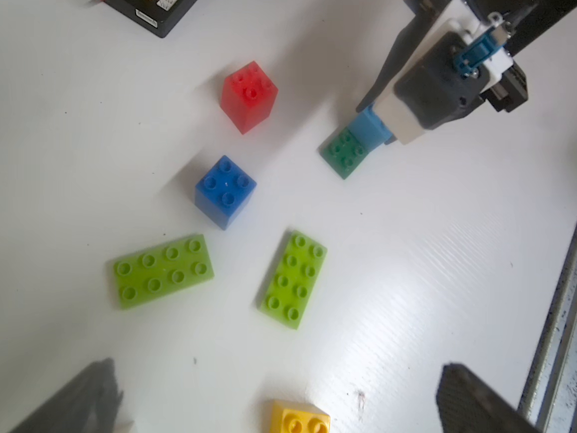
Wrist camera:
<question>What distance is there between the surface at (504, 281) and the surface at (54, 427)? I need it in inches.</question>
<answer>13.8</answer>
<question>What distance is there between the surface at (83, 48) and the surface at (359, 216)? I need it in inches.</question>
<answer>10.5</answer>
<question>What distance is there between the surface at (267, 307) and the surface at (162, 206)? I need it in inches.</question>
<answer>4.1</answer>
